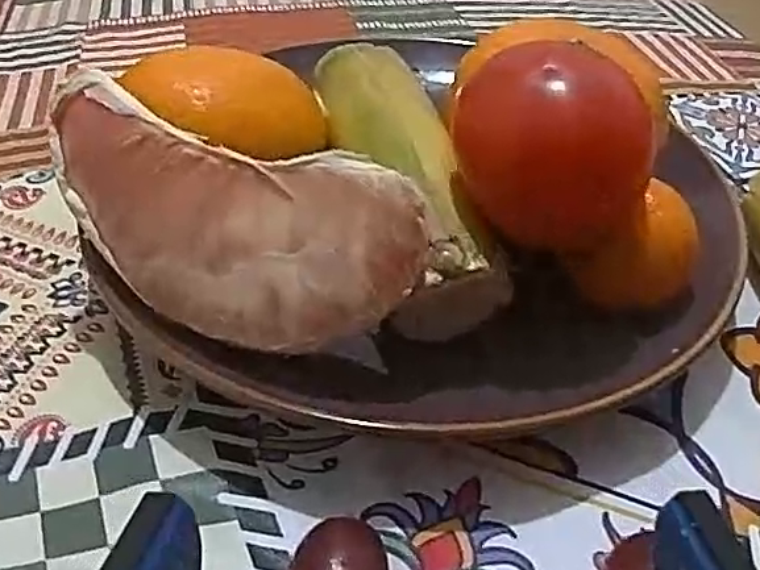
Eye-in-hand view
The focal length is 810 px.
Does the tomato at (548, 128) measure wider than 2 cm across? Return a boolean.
True
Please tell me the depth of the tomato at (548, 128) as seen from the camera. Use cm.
16.8 cm
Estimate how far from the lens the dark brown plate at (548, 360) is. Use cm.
19.6 cm
